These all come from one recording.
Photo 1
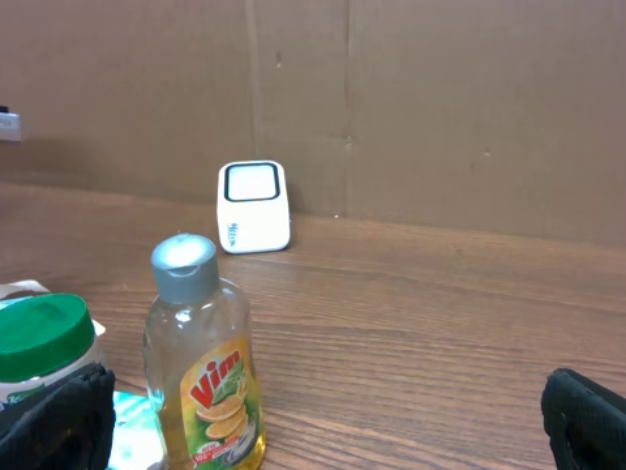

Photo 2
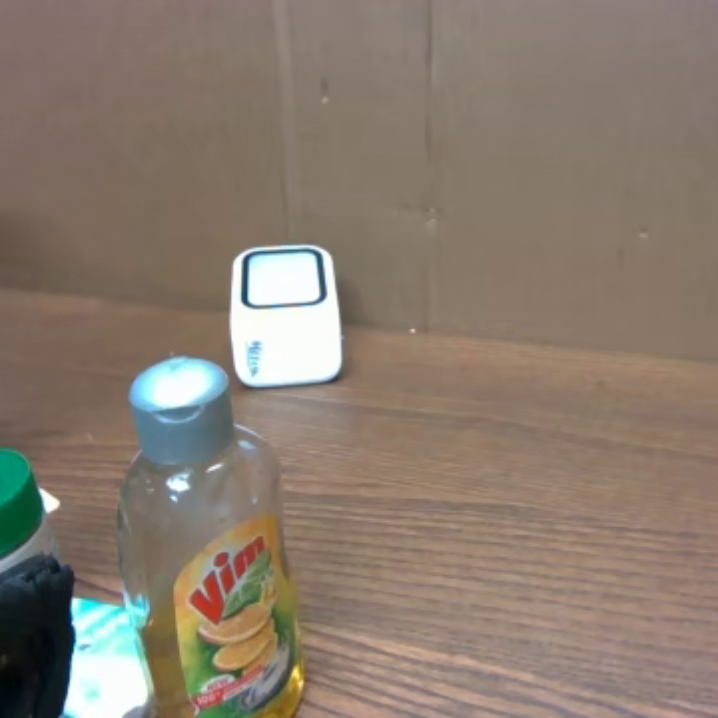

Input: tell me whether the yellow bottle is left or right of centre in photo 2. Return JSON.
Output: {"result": "left"}
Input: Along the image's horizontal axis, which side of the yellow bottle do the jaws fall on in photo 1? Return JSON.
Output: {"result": "right"}
